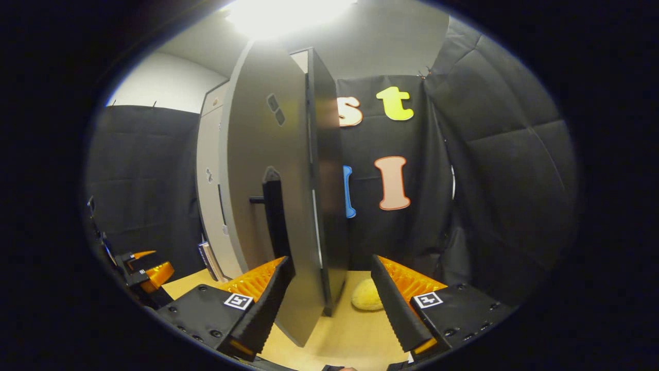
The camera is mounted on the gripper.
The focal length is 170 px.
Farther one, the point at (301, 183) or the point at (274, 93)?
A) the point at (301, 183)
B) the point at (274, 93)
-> A)
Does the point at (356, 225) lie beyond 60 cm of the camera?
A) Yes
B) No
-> A)
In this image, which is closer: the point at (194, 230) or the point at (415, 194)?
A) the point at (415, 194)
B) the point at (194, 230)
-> A)
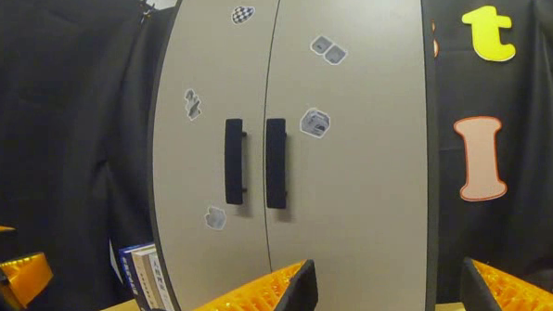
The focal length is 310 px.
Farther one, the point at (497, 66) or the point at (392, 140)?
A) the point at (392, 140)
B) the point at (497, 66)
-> B)
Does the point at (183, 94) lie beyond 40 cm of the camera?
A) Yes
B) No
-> A)
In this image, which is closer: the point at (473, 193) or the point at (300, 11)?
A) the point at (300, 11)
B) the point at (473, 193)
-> A)
